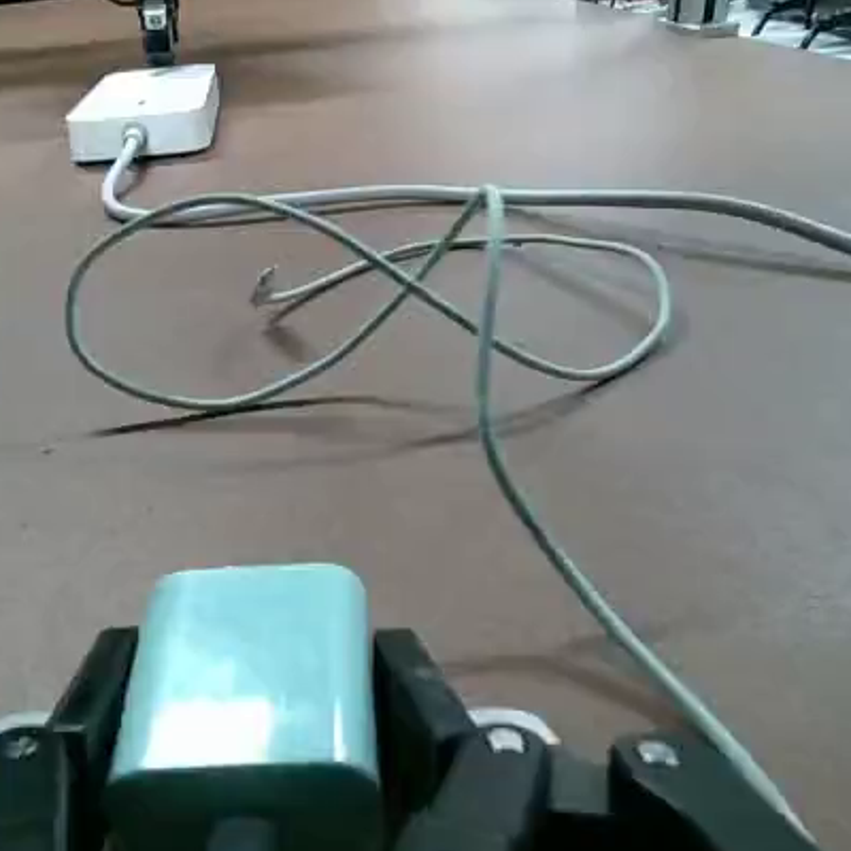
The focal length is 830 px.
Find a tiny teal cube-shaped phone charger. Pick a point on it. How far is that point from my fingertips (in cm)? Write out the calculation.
Where the fingertips would meet: at (266, 662), depth ≈ 15.6 cm
Tiny teal cube-shaped phone charger: at (249, 705), depth ≈ 12.7 cm
Ahead = object depth − fingertip depth = 12.7 − 15.6 = -2.9 cm
Right of the fingertips ≈ -0.1 cm
Down from the fingertips ≈ -0.4 cm
Straight-line distance = √(ahead² + right² + down²) = √((-2.9)² + (-0.1)² + (-0.4)²) = 2.9 cm
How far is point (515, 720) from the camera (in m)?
0.149
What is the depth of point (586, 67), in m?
0.654
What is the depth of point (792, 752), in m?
0.141
